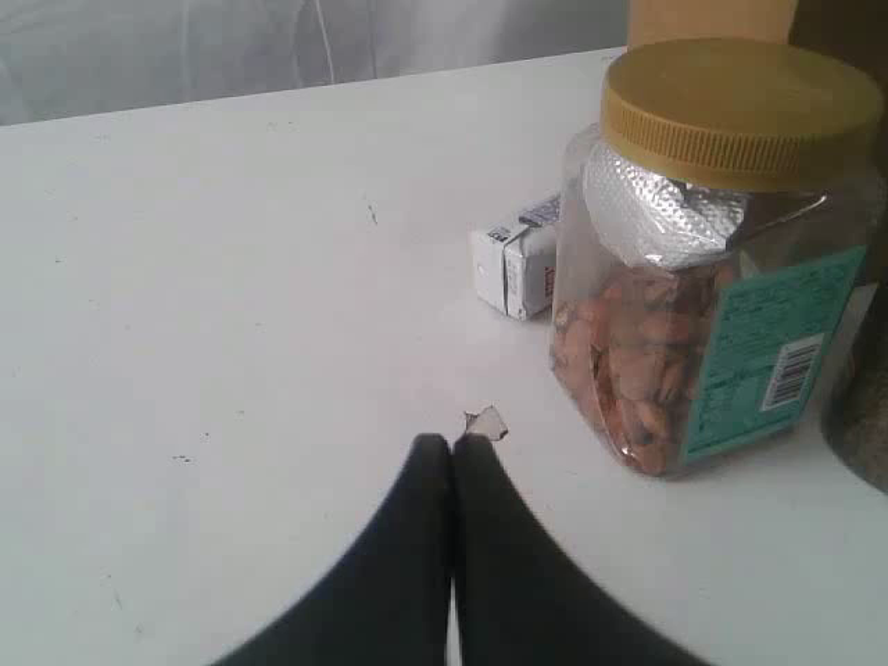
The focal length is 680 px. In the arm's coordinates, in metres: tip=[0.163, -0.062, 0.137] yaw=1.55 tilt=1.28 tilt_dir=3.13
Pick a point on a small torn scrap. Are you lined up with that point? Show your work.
Small torn scrap: at (487, 423)
Spot straight below the gripper: below the picture
Gap right in the picture ≈ 0.019 m
Gap up in the picture ≈ 0.144 m
Picture right, in the arm's axes = (cos(yaw), sin(yaw)) = (cos(1.55), sin(1.55)) = (0.021, 1.000)
Picture up, in the arm's axes = (-sin(yaw), cos(yaw)) = (-1.000, 0.021)
Move = gap right · picture right + gap up · picture up = 0.019 · (0.021, 1.000) + 0.144 · (-1.000, 0.021) = (-0.144, 0.022) m
Goal = tip + move = (0.163, -0.062) + (-0.144, 0.022) = (0.019, -0.040) m
Length of the move = √((-0.144)² + 0.022²) = 0.146 m
Lined up (within 0.02 m)? 0.146 ≥ 0.02, so no
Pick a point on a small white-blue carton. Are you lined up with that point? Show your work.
Small white-blue carton: at (516, 265)
Spot straight below the gripper: below the picture
Gap right in the picture ≈ 0.037 m
Gap up in the picture ≈ 0.216 m
Picture right, in the arm's axes = (cos(yaw), sin(yaw)) = (cos(1.55), sin(1.55)) = (0.021, 1.000)
Picture up, in the arm's axes = (-sin(yaw), cos(yaw)) = (-1.000, 0.021)
Move = gap right · picture right + gap up · picture up = 0.037 · (0.021, 1.000) + 0.216 · (-1.000, 0.021) = (-0.215, 0.042) m
Goal = tip + move = (0.163, -0.062) + (-0.215, 0.042) = (-0.052, -0.020) m
Length of the move = √((-0.215)² + 0.042²) = 0.219 m
Lined up (within 0.02 m)? 0.219 ≥ 0.02, so no
